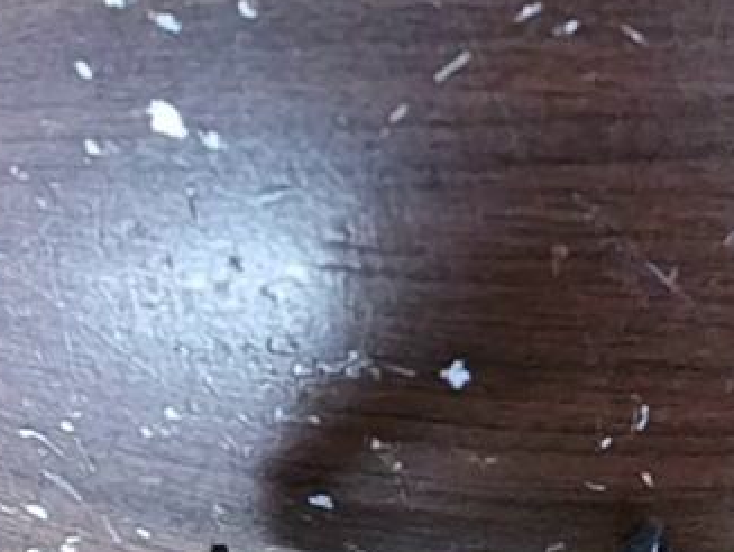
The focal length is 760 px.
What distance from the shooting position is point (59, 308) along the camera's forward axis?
0.10 m

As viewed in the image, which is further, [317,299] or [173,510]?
[173,510]

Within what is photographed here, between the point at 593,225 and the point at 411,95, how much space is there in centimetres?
2.3

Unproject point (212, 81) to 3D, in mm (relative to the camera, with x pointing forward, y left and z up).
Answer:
(80, 17, 21)

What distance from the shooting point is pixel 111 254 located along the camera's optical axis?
0.306 feet

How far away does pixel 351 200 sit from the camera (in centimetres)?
8.2

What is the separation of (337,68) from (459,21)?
0.53 inches

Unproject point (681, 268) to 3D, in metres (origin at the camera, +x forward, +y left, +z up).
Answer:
(0.076, -0.033, 0.000)

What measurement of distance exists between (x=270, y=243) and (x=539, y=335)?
0.03 metres

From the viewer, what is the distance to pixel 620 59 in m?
0.07

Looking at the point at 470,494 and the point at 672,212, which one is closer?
the point at 672,212

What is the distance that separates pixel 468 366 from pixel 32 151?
6.0cm

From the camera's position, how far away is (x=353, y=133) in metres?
0.08

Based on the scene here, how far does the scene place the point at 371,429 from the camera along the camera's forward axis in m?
0.09

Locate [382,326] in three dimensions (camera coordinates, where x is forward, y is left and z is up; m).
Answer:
(0.088, -0.002, -0.006)

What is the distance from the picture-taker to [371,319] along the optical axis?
0.288ft

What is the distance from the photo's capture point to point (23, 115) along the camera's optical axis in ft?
0.29

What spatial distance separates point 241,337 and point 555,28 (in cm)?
5.2

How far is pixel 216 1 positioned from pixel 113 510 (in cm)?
8.1

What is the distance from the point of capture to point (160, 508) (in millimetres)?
111

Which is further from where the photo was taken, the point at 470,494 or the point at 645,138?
the point at 470,494
